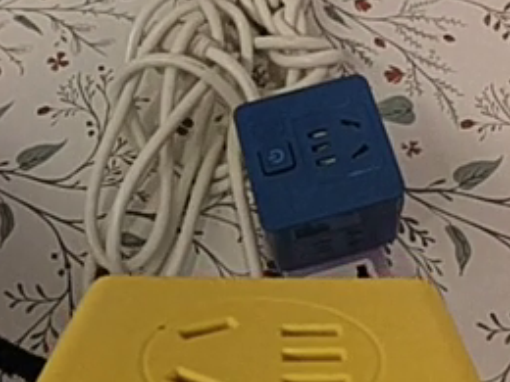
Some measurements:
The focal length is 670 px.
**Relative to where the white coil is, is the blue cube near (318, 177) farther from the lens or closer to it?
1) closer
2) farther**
1)

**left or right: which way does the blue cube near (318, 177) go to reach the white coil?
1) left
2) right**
1)

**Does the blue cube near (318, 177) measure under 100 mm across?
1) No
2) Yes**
2)

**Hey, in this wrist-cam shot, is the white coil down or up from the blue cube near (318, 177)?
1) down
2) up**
2)

